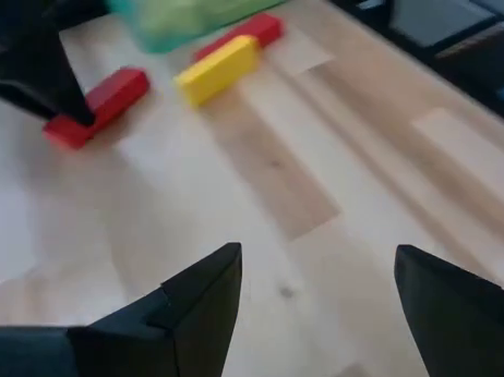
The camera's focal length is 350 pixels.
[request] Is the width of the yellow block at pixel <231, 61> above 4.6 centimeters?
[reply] No
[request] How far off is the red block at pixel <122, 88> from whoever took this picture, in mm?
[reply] Depth: 286 millimeters.
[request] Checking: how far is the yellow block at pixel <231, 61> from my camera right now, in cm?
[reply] About 29.8 centimeters.
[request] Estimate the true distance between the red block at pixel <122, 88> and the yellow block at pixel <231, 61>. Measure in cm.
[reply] Looks like 9.2 centimeters.
